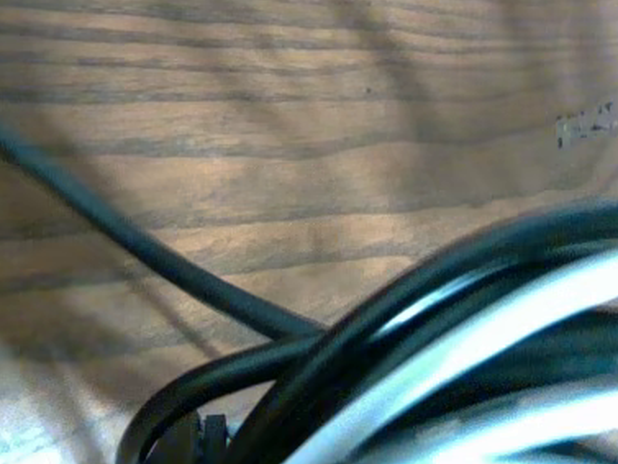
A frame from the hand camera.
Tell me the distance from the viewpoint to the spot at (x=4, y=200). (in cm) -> 10.4
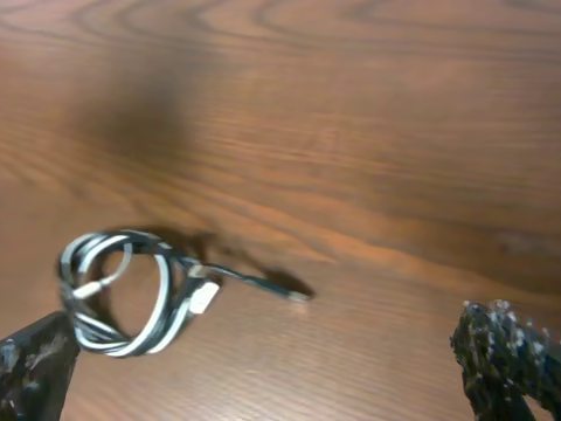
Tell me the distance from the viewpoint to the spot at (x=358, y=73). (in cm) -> 34.3
